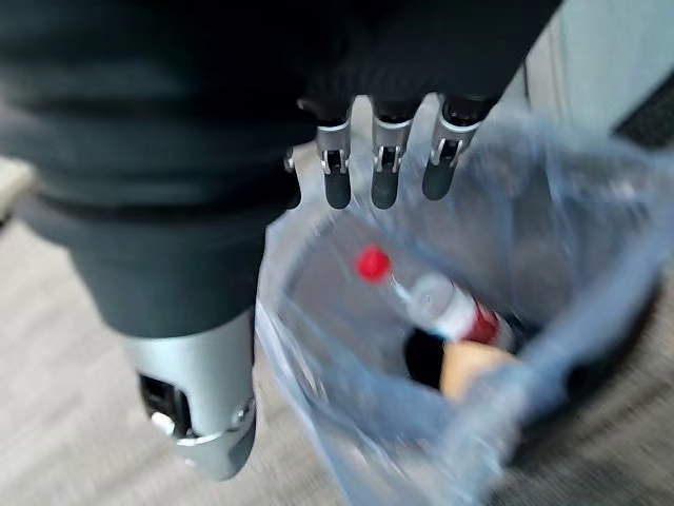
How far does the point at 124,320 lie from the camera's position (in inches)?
2.99

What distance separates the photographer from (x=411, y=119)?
0.444ft

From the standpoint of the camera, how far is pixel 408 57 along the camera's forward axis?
6.1cm

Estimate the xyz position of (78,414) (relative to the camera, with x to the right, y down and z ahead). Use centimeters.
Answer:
(-51.0, 30.0, 68.1)

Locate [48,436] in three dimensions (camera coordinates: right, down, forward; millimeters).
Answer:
(-579, 350, 685)

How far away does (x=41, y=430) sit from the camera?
708mm

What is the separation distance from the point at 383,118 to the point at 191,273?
0.317ft

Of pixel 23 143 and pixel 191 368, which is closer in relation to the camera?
pixel 23 143

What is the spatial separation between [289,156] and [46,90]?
0.04 meters

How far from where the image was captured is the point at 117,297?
0.234 feet

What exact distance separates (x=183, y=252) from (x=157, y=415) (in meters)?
0.07

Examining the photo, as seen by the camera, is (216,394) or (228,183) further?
(216,394)

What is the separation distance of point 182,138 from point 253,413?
102 millimetres

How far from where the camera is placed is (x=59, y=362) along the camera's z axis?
2.695ft

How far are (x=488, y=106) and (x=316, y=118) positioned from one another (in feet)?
0.21

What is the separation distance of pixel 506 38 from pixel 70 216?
0.09 meters

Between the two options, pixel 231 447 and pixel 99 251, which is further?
pixel 231 447

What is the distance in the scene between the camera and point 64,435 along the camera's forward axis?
0.66 metres

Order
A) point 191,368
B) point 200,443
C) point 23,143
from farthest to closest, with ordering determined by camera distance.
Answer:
1. point 200,443
2. point 191,368
3. point 23,143

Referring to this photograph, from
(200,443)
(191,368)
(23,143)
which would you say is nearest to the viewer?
(23,143)

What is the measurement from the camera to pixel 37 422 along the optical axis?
732 mm

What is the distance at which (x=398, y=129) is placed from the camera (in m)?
0.14

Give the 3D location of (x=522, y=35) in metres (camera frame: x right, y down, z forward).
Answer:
(0.041, -0.048, 0.067)
